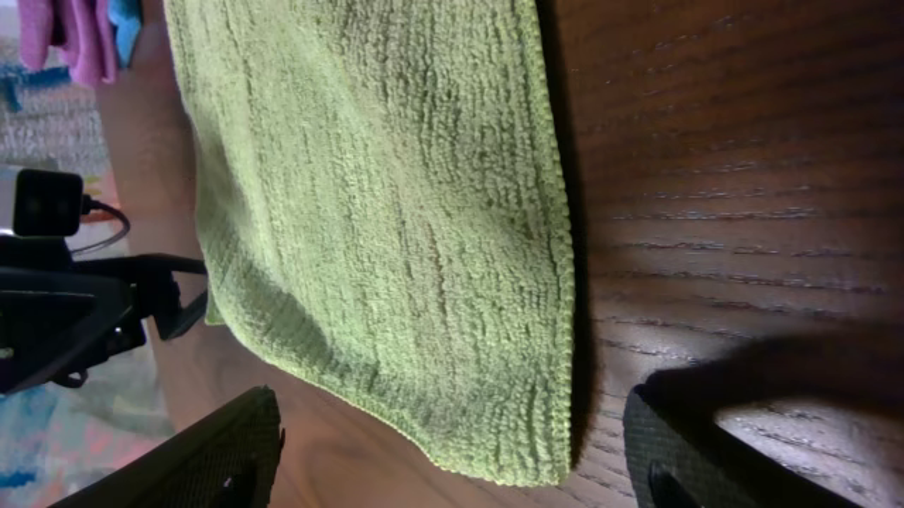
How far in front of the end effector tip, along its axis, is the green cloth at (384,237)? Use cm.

6.7 cm

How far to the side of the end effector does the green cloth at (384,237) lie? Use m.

left: 0.021 m

